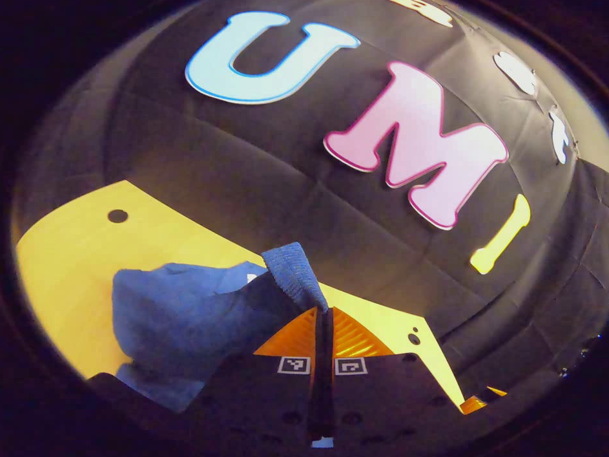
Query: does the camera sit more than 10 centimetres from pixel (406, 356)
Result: no
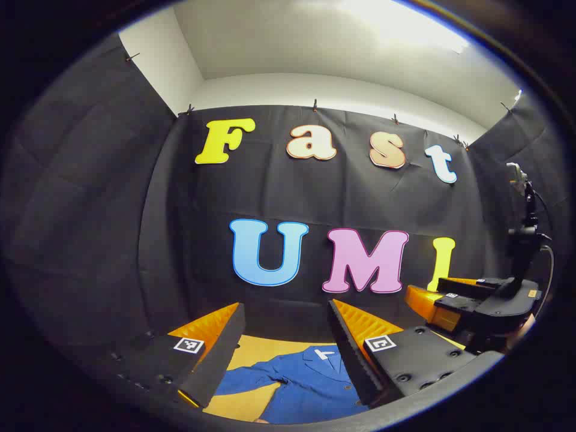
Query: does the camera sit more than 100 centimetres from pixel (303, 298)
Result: no
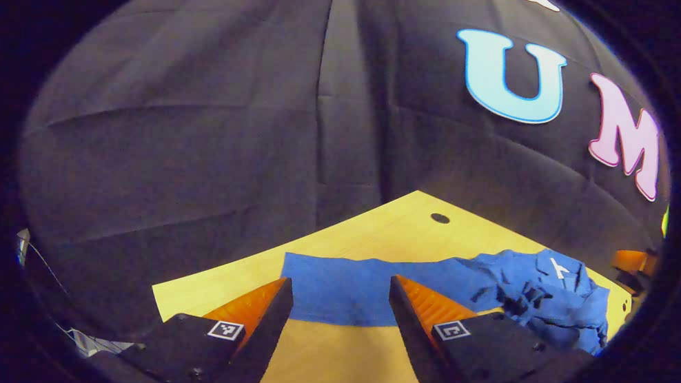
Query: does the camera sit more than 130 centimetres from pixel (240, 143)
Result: no
